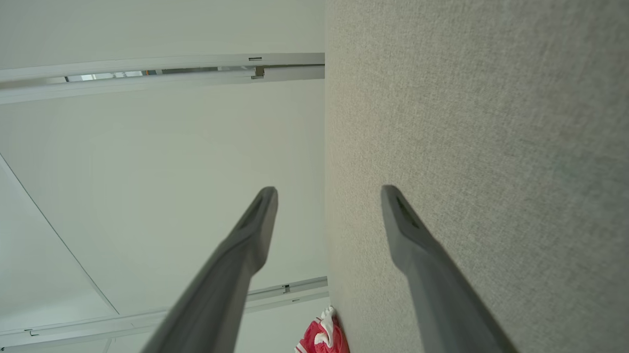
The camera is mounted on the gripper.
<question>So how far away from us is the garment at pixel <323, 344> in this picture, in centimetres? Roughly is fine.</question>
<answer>Roughly 53 centimetres from the viewpoint.</answer>
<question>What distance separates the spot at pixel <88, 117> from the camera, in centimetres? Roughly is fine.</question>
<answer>Close to 74 centimetres.</answer>
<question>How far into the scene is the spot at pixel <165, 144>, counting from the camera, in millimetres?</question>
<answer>Its depth is about 824 millimetres.</answer>
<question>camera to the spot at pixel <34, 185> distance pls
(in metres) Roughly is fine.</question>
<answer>It's roughly 0.79 metres from the lens.</answer>
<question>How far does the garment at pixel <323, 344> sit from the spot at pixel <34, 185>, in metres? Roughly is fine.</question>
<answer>About 0.98 metres apart.</answer>
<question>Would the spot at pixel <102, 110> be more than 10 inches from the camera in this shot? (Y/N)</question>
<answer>Y.</answer>
